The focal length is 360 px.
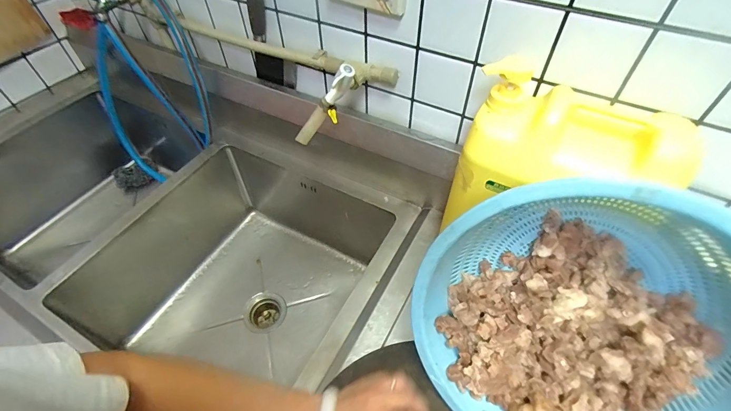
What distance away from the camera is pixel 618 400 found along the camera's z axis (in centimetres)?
45.8

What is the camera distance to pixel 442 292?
0.493 m

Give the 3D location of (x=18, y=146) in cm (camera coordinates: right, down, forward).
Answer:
(-108.5, -18.4, 112.7)

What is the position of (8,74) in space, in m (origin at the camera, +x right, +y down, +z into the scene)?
(-0.892, -0.329, 0.901)

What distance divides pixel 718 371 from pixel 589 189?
0.281 metres

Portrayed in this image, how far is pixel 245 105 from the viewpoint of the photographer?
33.57 inches

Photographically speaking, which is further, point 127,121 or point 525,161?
point 127,121

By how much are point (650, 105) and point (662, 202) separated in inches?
9.54

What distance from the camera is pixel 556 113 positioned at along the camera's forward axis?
0.459 meters

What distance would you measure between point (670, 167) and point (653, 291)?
15.4 centimetres

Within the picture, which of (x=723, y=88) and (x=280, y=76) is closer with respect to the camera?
(x=723, y=88)

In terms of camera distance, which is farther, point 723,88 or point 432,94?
point 432,94

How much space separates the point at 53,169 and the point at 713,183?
5.545 feet

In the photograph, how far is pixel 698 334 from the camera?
0.412 m

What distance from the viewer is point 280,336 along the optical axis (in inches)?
35.67

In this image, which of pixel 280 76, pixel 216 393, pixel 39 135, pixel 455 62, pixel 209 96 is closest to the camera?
pixel 216 393

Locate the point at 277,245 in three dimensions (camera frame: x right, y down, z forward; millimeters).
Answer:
(-259, 118, 1057)

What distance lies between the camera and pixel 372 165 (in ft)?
2.670

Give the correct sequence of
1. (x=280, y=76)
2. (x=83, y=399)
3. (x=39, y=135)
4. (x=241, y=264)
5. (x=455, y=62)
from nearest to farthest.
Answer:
1. (x=83, y=399)
2. (x=455, y=62)
3. (x=280, y=76)
4. (x=241, y=264)
5. (x=39, y=135)

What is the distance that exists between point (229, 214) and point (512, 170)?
34.42 inches

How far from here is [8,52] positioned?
0.911 metres

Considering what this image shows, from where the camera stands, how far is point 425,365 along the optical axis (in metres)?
0.482

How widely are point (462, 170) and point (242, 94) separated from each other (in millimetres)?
570
